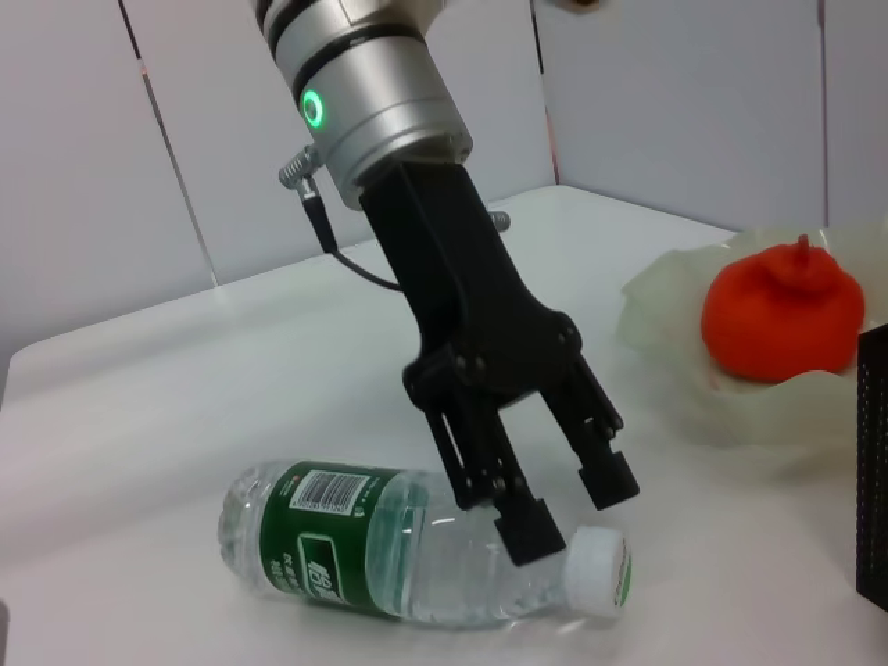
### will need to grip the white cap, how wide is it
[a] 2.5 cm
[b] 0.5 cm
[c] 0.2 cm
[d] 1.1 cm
a

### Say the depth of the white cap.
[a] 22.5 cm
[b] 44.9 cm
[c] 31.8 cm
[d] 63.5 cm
c

